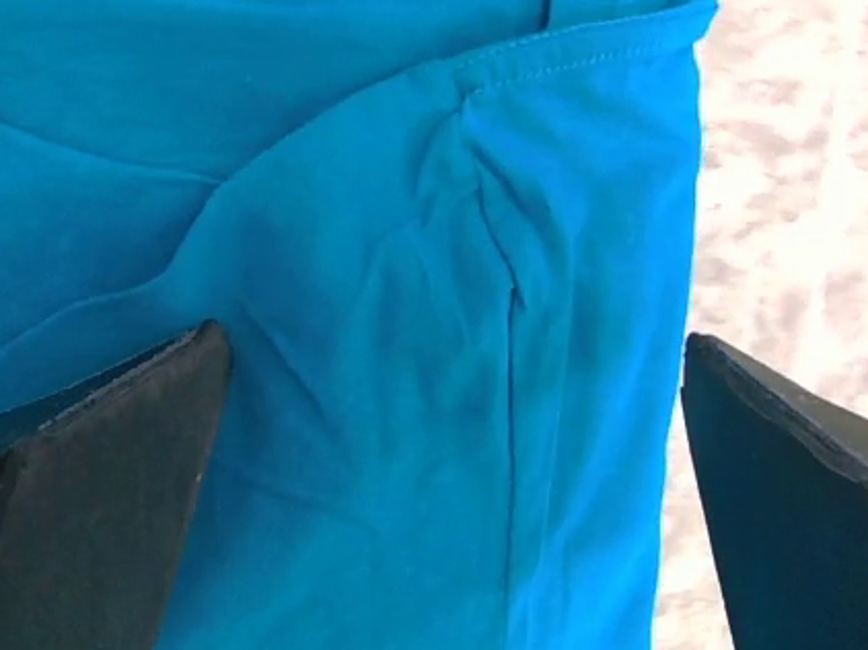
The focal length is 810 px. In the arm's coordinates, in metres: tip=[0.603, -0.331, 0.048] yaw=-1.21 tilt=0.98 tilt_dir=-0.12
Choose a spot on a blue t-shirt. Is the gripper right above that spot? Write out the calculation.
Blue t-shirt: pixel (404, 155)
Spot straight below the gripper: (401, 334)
Offset right in the image ≈ 0.000 m
Offset up in the image ≈ 0.036 m
Image right, in the arm's axes = (cos(yaw), sin(yaw)) = (cos(-1.21), sin(-1.21)) = (0.353, -0.936)
Image up, in the arm's axes = (-sin(yaw), cos(yaw)) = (0.936, 0.353)
Move = offset right × image right + offset up × image up = 0.000 × (0.353, -0.936) + 0.036 × (0.936, 0.353) = (0.034, 0.013) m
Target = tip + move = (0.603, -0.331) + (0.034, 0.013) = (0.637, -0.318) m
Length of the move = √(0.034² + 0.013²) = 0.036 m
Lined up (within 0.02 m)? 0.036 ≥ 0.02, so no
